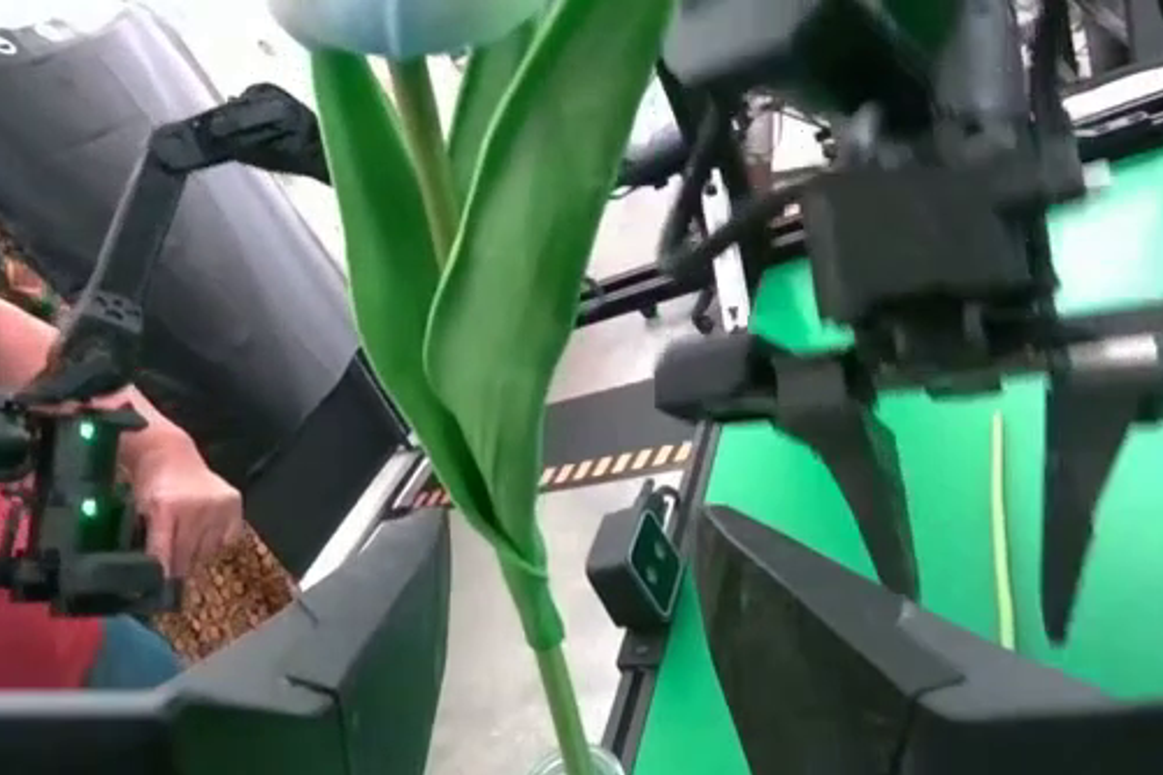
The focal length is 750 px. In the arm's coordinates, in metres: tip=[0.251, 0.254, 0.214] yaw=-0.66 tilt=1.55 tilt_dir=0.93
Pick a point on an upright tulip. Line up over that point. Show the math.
Upright tulip: pixel (458, 302)
Spot straight below the gripper: (576, 538)
Offset right in the picture ≈ 0.005 m (measured parallel to the ground, though from here the point appears left of the landing spot)
Offset up in the picture ≈ -0.010 m (measured parallel to the ground, though from here the point appears above the landing spot)
Picture right, in the arm's axes = (cos(yaw), sin(yaw)) = (cos(-0.66), sin(-0.66)) = (0.790, -0.613)
Picture up, in the arm's axes = (-sin(yaw), cos(yaw)) = (0.613, 0.790)
Move = offset right · picture right + offset up · picture up = 0.005 · (0.790, -0.613) + (-0.010) · (0.613, 0.790) = (-0.002, -0.011) m
Target = tip + move = (0.251, 0.254) + (-0.002, -0.011) = (0.249, 0.243) m
Distance to move = √((-0.002)² + (-0.011)²) = 0.011 m
Lined up before moving (within 0.02 m)? 0.011 < 0.02, so yes
